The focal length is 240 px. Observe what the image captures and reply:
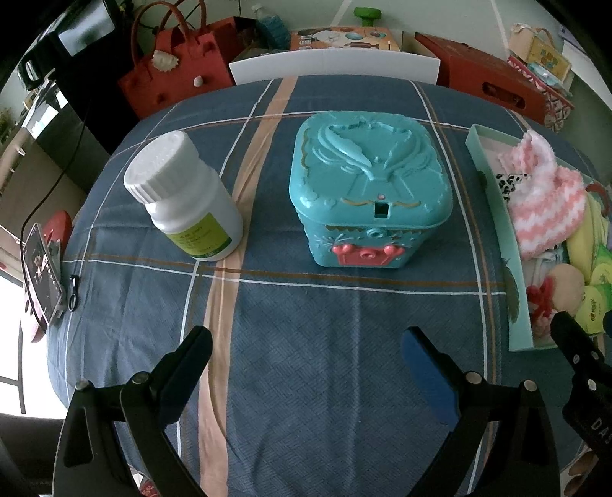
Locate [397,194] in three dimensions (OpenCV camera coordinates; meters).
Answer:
(0.040, -0.029, 0.092)

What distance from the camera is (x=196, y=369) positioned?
0.087m

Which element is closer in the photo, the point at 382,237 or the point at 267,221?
the point at 382,237

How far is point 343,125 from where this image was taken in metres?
0.108

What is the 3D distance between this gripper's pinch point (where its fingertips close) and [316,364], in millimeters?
36

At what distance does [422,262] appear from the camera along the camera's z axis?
0.162 m

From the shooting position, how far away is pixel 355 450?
117mm

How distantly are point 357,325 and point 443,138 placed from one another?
0.232 metres

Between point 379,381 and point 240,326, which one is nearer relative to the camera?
point 379,381

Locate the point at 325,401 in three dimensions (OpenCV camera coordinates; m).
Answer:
(0.013, 0.091, 0.134)

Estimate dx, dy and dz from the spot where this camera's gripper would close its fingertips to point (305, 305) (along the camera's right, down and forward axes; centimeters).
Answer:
(0.1, -0.5, 3.2)

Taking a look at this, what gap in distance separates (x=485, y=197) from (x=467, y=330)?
0.133 meters

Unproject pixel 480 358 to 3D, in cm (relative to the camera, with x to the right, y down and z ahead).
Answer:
(13.0, 7.0, 12.6)

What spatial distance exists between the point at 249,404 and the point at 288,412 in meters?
0.028

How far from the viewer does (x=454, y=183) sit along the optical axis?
7.25 inches

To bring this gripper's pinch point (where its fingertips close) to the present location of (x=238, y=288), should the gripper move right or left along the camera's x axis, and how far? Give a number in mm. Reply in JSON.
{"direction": "left", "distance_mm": 51}

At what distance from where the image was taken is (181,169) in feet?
0.366

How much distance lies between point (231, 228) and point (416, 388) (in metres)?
0.177

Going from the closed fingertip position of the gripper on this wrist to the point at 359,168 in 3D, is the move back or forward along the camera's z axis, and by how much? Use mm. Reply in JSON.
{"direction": "back", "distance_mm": 32}

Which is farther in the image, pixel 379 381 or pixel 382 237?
pixel 379 381

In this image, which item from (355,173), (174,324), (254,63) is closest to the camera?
(355,173)

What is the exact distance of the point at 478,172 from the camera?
18.0cm

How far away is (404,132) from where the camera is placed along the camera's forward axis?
10.4 centimetres

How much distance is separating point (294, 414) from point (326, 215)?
0.128 metres

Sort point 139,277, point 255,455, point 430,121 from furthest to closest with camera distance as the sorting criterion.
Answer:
point 430,121
point 139,277
point 255,455

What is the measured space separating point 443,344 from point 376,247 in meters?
0.087

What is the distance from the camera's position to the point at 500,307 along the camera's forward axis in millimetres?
137
